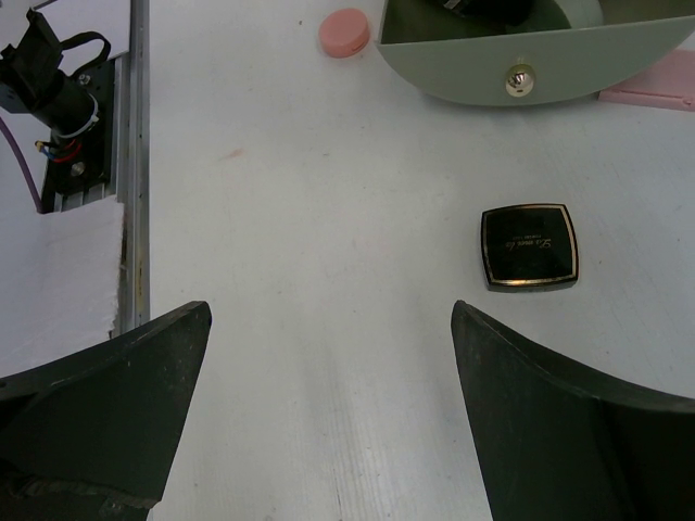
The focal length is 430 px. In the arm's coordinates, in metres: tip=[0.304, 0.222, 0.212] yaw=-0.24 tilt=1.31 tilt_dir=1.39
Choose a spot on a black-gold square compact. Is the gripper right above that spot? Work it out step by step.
Black-gold square compact: pixel (529, 241)
Where the gripper would land: (400, 390)
Offset right in the image: about 0.105 m
Offset up in the image: about 0.101 m
Image right, in the arm's axes = (cos(yaw), sin(yaw)) = (cos(-0.24), sin(-0.24)) = (0.971, -0.238)
Image up, in the arm's axes = (-sin(yaw), cos(yaw)) = (0.238, 0.971)
Move = offset right * image right + offset up * image up = 0.105 * (0.971, -0.238) + 0.101 * (0.238, 0.971) = (0.126, 0.073) m
Target = tip + move = (0.304, 0.222) + (0.126, 0.073) = (0.430, 0.295) m
Length of the move = sqrt(0.126^2 + 0.073^2) = 0.146 m
Lined up (within 0.02 m)? 0.146 >= 0.02, so no
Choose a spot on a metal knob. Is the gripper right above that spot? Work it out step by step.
Metal knob: pixel (519, 81)
Where the gripper would land: (400, 390)
Offset right in the image: about 0.111 m
Offset up in the image: about 0.216 m
Image right, in the arm's axes = (cos(yaw), sin(yaw)) = (cos(-0.24), sin(-0.24)) = (0.971, -0.238)
Image up, in the arm's axes = (-sin(yaw), cos(yaw)) = (0.238, 0.971)
Move = offset right * image right + offset up * image up = 0.111 * (0.971, -0.238) + 0.216 * (0.238, 0.971) = (0.159, 0.183) m
Target = tip + move = (0.304, 0.222) + (0.159, 0.183) = (0.463, 0.405) m
Length of the move = sqrt(0.159^2 + 0.183^2) = 0.242 m
Lined up (within 0.02 m)? 0.242 >= 0.02, so no
